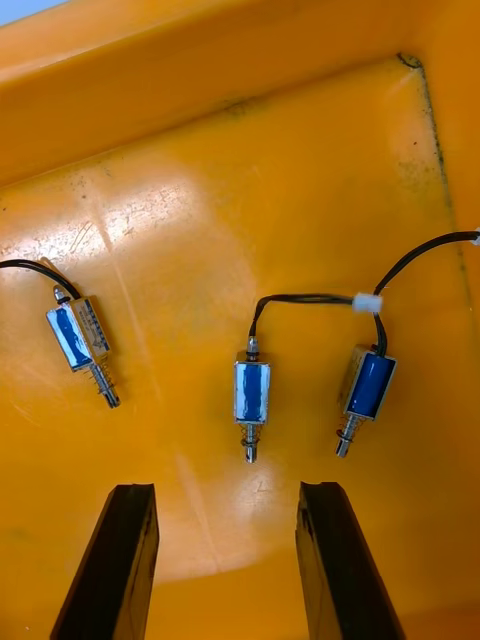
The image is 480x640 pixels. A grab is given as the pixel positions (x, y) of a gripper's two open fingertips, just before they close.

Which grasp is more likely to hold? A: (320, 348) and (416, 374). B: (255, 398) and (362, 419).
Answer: A

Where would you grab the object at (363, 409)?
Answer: [[320, 373], [399, 396]]

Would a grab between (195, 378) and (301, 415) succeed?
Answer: Yes

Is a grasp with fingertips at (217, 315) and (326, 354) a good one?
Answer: No

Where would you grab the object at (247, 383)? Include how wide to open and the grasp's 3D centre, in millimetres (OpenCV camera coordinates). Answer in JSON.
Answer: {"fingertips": [[211, 397], [291, 399]], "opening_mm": 38, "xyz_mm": [10, 42, 186]}

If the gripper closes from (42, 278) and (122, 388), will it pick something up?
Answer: No

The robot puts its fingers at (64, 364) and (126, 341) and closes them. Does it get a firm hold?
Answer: Yes

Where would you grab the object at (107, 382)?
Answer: [[57, 368], [134, 337]]

